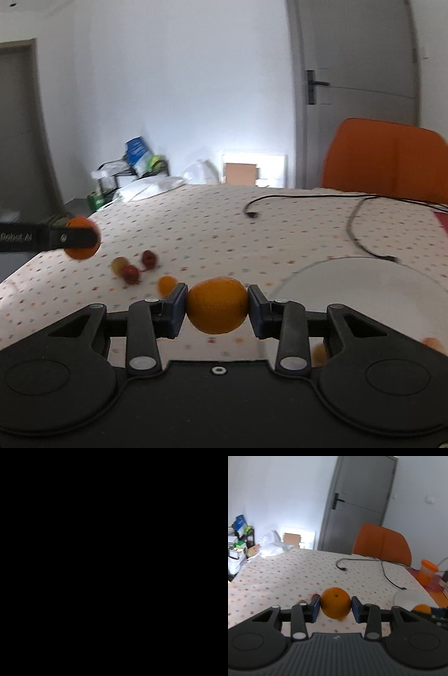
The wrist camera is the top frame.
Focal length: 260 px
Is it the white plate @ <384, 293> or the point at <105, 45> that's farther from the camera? the point at <105, 45>
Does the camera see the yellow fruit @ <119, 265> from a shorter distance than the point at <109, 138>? yep
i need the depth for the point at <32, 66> 172.0 cm
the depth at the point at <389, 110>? 129.1 cm
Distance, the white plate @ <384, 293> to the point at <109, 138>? 237.5 cm
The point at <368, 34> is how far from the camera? 109.8 cm
